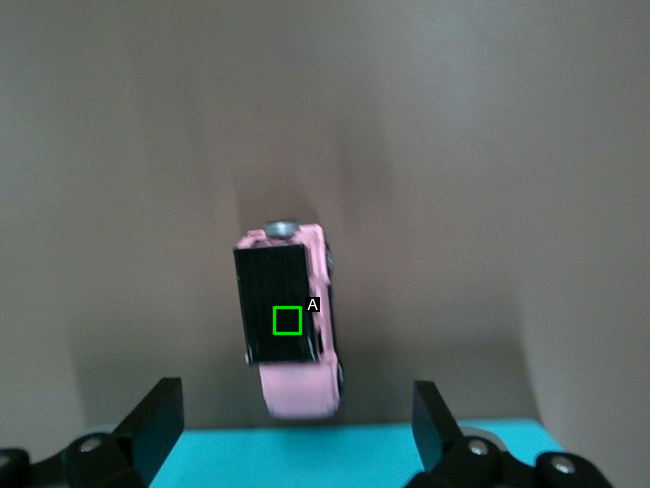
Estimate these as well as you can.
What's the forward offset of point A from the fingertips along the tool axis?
58 mm

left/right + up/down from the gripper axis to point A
left by 11 mm and up by 11 mm

